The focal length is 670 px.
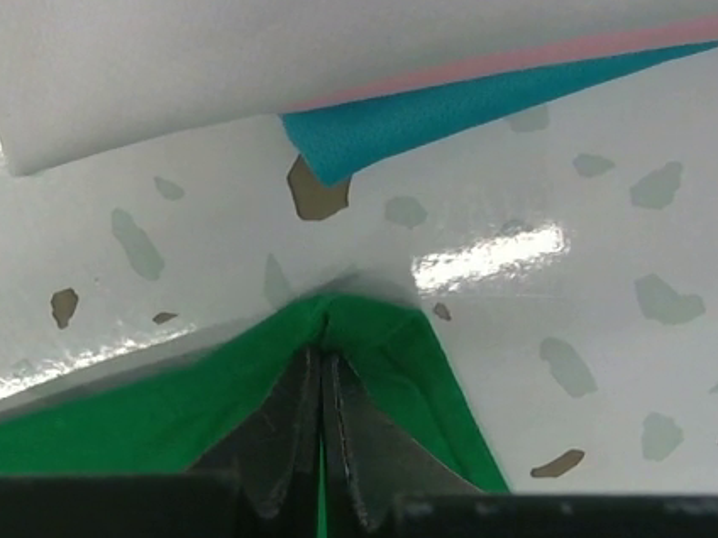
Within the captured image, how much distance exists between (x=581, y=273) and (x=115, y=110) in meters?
0.108

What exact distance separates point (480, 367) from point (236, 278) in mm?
62

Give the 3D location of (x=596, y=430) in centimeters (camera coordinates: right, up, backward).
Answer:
(6.0, -4.1, -17.0)

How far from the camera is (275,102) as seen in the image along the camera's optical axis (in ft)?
0.310

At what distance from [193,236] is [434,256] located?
5.4 cm

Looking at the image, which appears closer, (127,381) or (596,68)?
(596,68)

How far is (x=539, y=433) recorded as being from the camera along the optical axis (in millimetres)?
169

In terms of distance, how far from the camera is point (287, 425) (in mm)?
96

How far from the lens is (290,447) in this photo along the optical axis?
8.8 cm

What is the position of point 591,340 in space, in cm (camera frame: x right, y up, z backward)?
(5.6, -1.7, -16.1)

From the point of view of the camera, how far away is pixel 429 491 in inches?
1.31

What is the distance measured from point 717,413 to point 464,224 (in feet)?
0.275

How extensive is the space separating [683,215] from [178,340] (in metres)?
0.119

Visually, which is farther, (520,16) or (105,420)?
(105,420)

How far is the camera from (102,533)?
3.1cm

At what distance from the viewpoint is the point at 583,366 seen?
0.163 meters

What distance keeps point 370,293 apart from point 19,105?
83 millimetres

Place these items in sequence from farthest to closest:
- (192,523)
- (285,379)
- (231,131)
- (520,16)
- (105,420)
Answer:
(105,420)
(231,131)
(285,379)
(520,16)
(192,523)

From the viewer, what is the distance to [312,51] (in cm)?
8.7

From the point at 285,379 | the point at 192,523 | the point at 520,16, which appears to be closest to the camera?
the point at 192,523

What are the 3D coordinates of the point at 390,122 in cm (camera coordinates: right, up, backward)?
(0.6, 2.8, -12.7)

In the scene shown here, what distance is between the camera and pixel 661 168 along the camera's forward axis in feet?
0.486

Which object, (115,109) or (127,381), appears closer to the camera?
(115,109)
